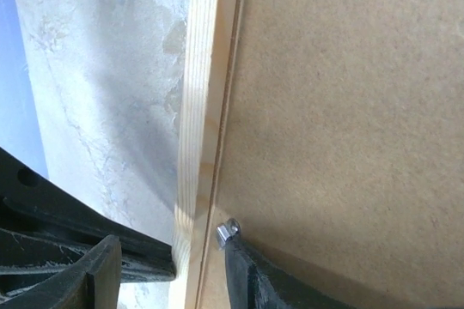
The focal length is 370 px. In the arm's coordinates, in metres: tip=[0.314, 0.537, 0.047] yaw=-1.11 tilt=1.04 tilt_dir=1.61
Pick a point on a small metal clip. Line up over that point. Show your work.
Small metal clip: pixel (228, 231)
Going straight down, the gripper lands at: (210, 229)
Error right in the image ≈ 0.010 m
Error up in the image ≈ 0.004 m
Image right, in the arm's axes = (cos(yaw), sin(yaw)) = (cos(-1.11), sin(-1.11)) = (0.445, -0.896)
Image up, in the arm's axes = (-sin(yaw), cos(yaw)) = (0.896, 0.445)
Move = error right × image right + error up × image up = 0.010 × (0.445, -0.896) + 0.004 × (0.896, 0.445) = (0.008, -0.007) m
Goal = tip + move = (0.314, 0.537) + (0.008, -0.007) = (0.322, 0.530) m
Length of the move = √(0.008² + (-0.007)²) = 0.011 m
Lined up to begin with (within 0.02 m)? 0.011 < 0.02, so yes
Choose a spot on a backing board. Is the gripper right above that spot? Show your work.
Backing board: pixel (391, 122)
Going straight down, the gripper lands at: (210, 229)
Error right in the image ≈ 0.060 m
Error up in the image ≈ 0.063 m
Image right, in the arm's axes = (cos(yaw), sin(yaw)) = (cos(-1.11), sin(-1.11)) = (0.445, -0.896)
Image up, in the arm's axes = (-sin(yaw), cos(yaw)) = (0.896, 0.445)
Move = error right × image right + error up × image up = 0.060 × (0.445, -0.896) + 0.063 × (0.896, 0.445) = (0.083, -0.026) m
Goal = tip + move = (0.314, 0.537) + (0.083, -0.026) = (0.397, 0.511) m
Length of the move = √(0.083² + (-0.026)²) = 0.087 m
Lined up (within 0.02 m)? 0.087 ≥ 0.02, so no
